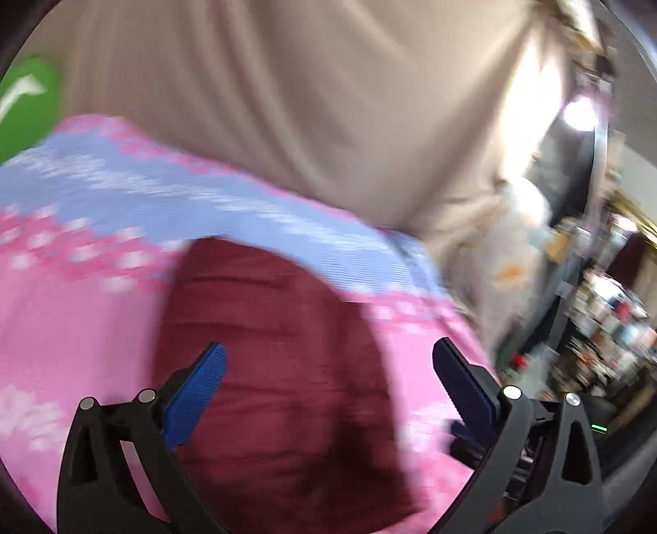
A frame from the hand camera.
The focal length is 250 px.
1. Which one is more distant from the lens: the spot at (384, 104) or the spot at (353, 146)?
the spot at (353, 146)
2. How far back from the lens is the spot at (408, 272)?
70.8 cm
3. Compare the depth of the spot at (519, 220) and the spot at (183, 164). Which is farther?
the spot at (519, 220)
4. Now determine: the spot at (473, 161) or the spot at (225, 195), which is farther from the camera?
the spot at (473, 161)
